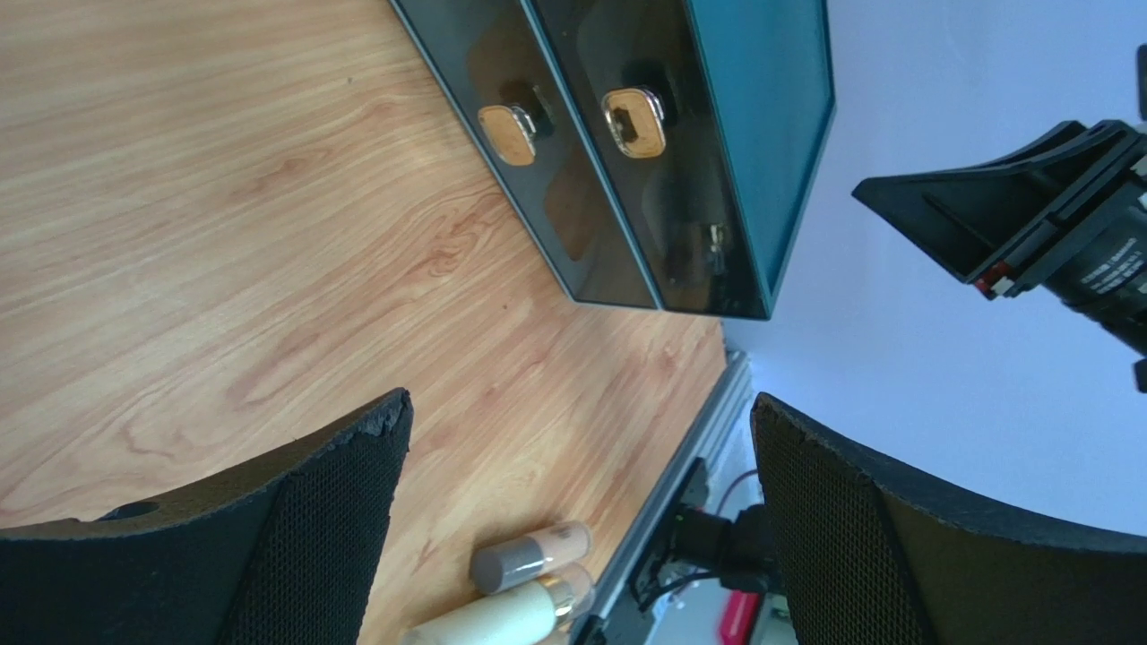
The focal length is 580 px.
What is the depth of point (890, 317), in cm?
73.1
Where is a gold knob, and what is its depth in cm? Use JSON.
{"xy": [631, 106], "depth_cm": 28.0}
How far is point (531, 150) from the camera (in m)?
0.328
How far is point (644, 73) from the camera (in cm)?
26.9
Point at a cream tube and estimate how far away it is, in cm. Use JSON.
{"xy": [512, 616], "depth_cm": 38.6}
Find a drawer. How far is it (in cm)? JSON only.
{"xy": [471, 34], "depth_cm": 29.1}
